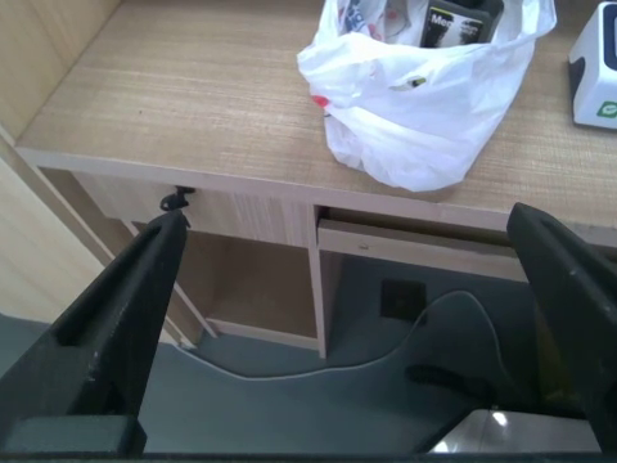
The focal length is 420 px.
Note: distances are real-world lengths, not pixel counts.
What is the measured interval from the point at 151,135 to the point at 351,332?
698 millimetres

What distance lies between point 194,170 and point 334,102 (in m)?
0.160

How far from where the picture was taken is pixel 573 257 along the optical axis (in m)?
0.104

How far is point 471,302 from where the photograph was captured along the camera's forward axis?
3.298 feet

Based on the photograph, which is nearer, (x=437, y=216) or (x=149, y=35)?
(x=437, y=216)

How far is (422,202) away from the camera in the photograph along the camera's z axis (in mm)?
361

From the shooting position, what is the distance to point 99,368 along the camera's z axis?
0.076 metres

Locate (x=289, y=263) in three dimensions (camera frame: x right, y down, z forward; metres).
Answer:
(-0.045, 0.073, 0.950)

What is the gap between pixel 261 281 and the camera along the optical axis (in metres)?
0.928

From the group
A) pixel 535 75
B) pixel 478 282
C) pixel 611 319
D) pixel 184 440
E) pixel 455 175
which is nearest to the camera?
pixel 611 319

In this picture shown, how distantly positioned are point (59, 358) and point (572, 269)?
0.111m

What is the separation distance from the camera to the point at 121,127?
1.387 feet

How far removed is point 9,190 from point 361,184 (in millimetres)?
393

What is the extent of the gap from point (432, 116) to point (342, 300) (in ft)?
2.504

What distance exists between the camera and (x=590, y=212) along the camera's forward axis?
13.91 inches

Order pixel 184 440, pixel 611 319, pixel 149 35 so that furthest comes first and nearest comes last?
pixel 184 440 > pixel 149 35 > pixel 611 319

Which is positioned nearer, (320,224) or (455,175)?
(455,175)

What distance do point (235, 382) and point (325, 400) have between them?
0.202 meters

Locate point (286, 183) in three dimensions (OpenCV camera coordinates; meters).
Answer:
(-0.021, -0.043, 0.380)

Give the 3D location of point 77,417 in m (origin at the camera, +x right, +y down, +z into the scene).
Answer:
(-0.037, 0.030, 0.065)

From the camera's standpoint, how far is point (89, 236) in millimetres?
555

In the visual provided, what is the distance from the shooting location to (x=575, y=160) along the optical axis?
0.384 meters

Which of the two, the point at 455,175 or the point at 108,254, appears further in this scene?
the point at 108,254
